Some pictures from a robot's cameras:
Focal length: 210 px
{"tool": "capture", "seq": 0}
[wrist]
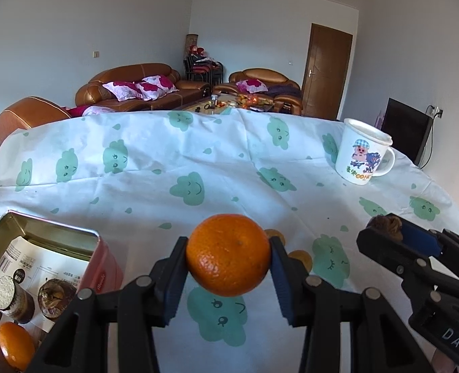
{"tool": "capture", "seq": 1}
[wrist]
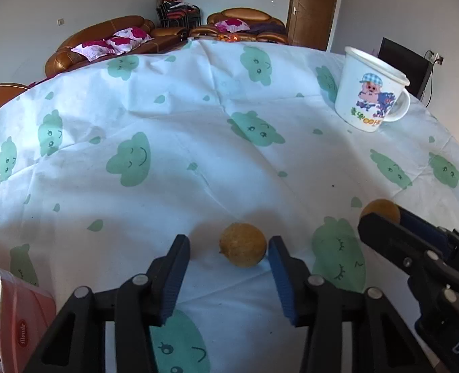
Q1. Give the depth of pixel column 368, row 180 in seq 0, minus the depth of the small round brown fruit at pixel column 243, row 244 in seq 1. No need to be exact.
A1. 21 cm

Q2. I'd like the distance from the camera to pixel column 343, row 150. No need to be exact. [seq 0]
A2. 32 cm

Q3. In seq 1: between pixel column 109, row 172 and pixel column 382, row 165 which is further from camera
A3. pixel column 382, row 165

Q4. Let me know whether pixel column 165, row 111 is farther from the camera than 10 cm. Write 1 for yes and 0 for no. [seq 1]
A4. 1

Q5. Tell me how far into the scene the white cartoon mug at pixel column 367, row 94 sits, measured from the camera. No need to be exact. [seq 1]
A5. 19 cm

